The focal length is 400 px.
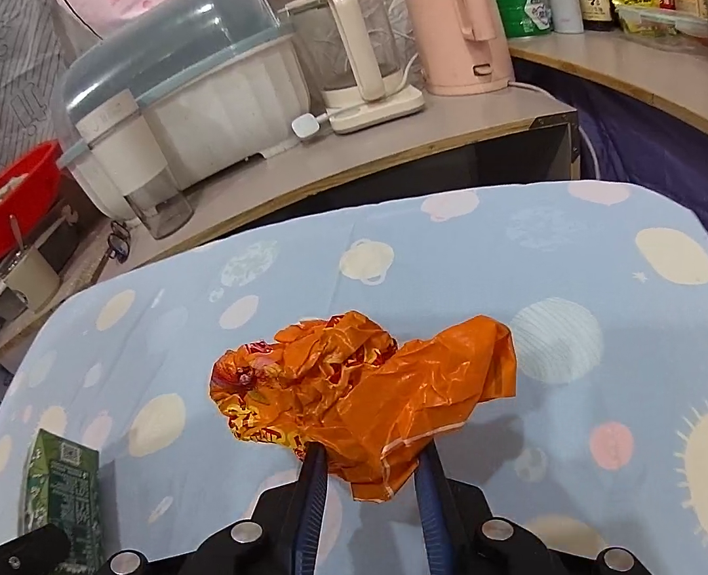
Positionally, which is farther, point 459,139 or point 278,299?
point 459,139

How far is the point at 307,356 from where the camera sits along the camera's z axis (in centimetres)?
11.2

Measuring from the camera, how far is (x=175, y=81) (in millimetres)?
455

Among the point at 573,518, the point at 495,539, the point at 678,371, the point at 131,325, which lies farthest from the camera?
the point at 131,325

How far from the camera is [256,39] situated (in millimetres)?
459

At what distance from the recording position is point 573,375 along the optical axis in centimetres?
15.5

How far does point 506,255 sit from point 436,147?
0.280 meters

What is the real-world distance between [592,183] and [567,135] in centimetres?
26.0

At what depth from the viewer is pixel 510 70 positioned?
0.544m

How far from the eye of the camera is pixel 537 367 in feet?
0.537

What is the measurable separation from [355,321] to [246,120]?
0.500 m

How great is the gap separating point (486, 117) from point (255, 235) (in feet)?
1.101

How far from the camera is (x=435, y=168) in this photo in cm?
47.7

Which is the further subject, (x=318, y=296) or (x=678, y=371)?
(x=318, y=296)

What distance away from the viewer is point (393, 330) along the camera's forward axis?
204 millimetres

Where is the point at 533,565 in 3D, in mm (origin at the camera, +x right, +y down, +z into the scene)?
(33, 49, 55)

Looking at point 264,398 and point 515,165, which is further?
point 515,165

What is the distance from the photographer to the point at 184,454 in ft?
0.632

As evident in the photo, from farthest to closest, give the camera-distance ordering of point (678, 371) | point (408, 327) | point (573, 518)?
1. point (408, 327)
2. point (678, 371)
3. point (573, 518)

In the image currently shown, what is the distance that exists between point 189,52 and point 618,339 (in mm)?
600

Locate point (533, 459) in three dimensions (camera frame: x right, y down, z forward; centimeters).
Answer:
(7.0, 6.5, 13.6)

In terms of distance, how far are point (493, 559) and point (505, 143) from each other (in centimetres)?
49.4

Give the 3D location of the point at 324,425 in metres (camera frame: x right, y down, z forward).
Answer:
(-0.008, 0.037, 0.105)
